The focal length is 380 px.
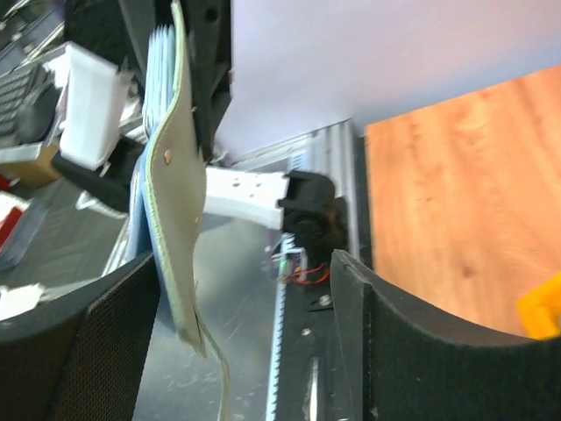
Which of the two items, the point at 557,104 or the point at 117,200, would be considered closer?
the point at 117,200

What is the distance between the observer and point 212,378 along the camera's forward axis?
0.542 meters

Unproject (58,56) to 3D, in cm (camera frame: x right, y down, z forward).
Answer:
(-35.5, -24.6, 57.9)

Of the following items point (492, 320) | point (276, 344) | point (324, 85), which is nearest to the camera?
point (492, 320)

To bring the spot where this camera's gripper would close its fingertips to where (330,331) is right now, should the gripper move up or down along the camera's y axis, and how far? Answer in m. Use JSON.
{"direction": "down", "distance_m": 0.142}

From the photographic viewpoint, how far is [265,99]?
2.469 feet

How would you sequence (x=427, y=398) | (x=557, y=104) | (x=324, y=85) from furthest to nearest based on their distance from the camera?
(x=324, y=85), (x=557, y=104), (x=427, y=398)

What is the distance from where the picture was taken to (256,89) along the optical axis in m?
0.734

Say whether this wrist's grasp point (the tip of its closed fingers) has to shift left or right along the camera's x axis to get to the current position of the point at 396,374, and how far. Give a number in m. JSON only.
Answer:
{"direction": "right", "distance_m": 0.036}

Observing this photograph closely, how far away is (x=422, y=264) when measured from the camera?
51.1 centimetres

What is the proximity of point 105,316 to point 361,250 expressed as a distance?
51.1 cm

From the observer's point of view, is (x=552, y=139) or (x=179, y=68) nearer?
(x=179, y=68)

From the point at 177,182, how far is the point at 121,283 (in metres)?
0.065

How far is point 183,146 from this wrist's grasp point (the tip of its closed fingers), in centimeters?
5.7

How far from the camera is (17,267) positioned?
2.935 meters

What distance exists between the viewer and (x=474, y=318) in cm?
44.1

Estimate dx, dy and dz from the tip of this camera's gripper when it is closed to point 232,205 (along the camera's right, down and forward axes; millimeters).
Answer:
(-51, -25, 354)

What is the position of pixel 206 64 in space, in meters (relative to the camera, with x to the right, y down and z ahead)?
(-0.043, -0.084, 0.214)

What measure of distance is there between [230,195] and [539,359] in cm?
46.4

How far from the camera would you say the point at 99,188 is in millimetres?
480

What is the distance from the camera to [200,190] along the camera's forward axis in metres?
0.192

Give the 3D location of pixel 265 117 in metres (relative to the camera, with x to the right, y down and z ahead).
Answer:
(-0.033, -0.195, 0.785)

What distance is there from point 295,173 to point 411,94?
34.3 centimetres

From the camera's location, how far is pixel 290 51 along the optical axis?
67.2 centimetres

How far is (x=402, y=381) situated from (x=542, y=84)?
27.43 inches

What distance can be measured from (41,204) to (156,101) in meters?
3.822

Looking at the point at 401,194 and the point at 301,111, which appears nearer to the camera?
the point at 401,194
